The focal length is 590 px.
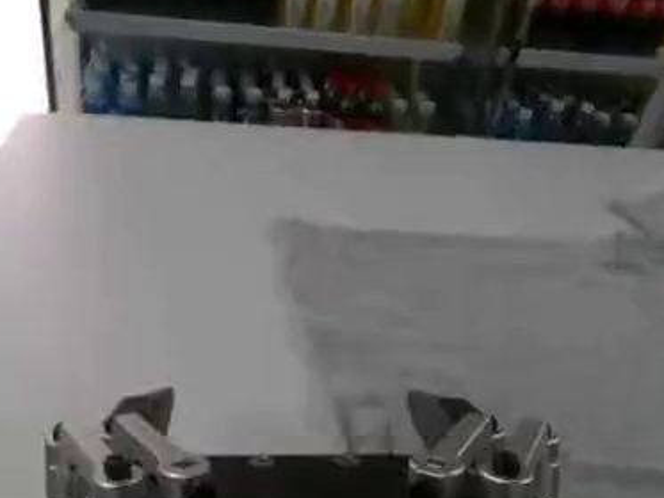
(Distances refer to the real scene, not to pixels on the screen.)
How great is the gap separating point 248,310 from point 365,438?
0.374 feet

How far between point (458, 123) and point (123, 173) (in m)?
1.098

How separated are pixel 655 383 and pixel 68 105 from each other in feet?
4.308

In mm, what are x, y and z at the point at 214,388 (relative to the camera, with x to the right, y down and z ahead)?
(-64, 76, 311)

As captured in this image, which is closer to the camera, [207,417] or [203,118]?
[207,417]

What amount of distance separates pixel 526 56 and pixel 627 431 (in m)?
1.275

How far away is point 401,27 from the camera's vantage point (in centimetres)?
136.1

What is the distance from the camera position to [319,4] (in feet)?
4.227

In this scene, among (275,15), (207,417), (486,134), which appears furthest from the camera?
(486,134)

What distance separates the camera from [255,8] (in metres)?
1.288

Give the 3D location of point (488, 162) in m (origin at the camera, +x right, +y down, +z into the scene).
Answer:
(0.161, -0.090, 0.642)

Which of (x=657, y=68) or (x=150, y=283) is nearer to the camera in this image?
(x=150, y=283)

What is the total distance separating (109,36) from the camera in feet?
4.682

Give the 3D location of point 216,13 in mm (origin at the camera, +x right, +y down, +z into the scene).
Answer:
(-252, -509, 1253)

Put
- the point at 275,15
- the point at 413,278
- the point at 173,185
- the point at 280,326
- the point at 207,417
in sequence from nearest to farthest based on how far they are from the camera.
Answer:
1. the point at 207,417
2. the point at 280,326
3. the point at 413,278
4. the point at 173,185
5. the point at 275,15

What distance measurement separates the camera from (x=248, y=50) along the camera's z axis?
4.924 feet

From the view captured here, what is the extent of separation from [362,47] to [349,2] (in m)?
0.102

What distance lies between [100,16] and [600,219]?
105.1cm

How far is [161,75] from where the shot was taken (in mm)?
1311

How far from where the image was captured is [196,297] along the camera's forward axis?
0.372 metres

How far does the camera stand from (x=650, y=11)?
1486 mm

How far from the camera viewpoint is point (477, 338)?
1.275 ft

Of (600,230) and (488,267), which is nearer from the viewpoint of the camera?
(488,267)
